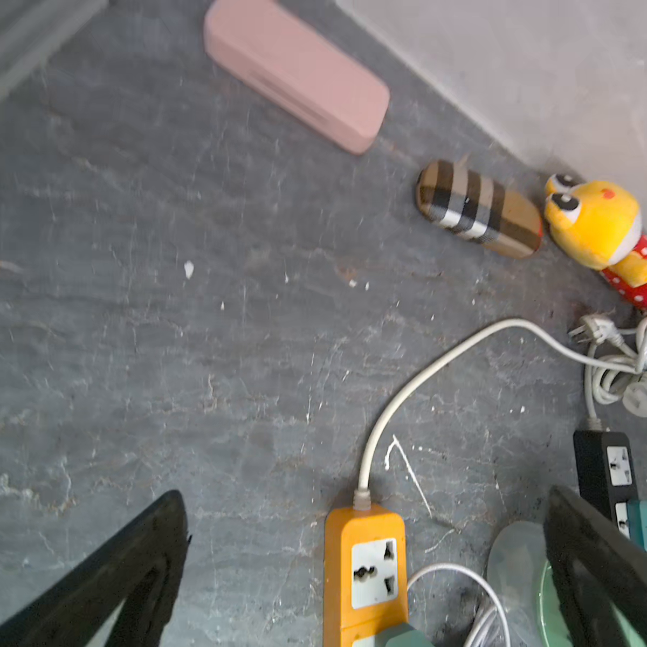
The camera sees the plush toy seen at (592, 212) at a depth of forty centimetres.
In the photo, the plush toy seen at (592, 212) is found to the right of the gripper.
